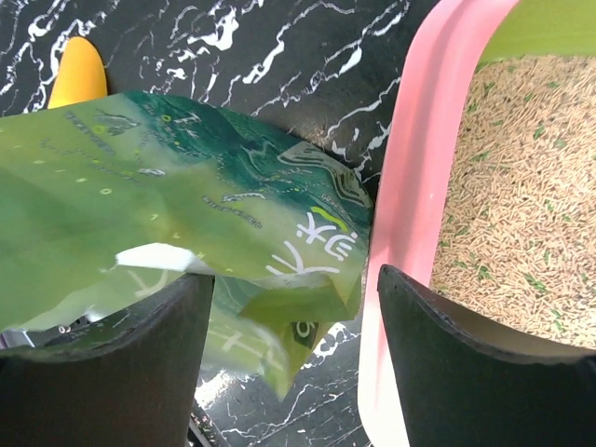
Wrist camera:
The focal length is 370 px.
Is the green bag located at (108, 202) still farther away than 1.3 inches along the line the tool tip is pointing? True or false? False
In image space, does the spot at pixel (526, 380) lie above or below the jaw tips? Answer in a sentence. The spot at pixel (526, 380) appears below the jaw tips in the photo.
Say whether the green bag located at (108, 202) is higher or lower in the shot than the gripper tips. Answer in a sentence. The green bag located at (108, 202) is higher in the shot.
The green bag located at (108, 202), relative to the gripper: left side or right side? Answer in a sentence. The green bag located at (108, 202) is positioned to the gripper's left.
